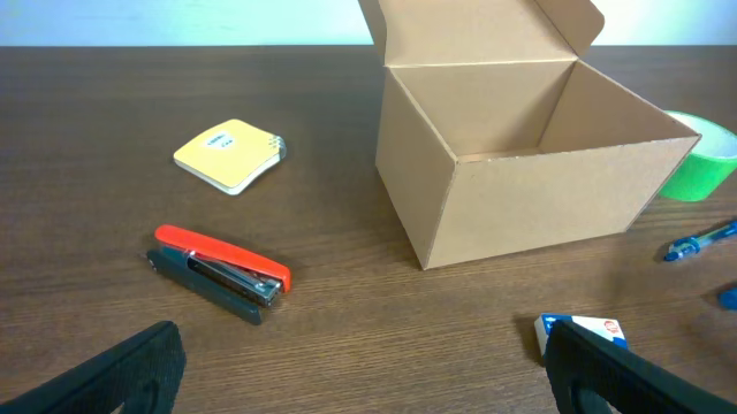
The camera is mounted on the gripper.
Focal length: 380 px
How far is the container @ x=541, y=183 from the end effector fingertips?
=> 19.8 centimeters
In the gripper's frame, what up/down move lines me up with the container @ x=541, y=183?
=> down: 2.2 centimeters
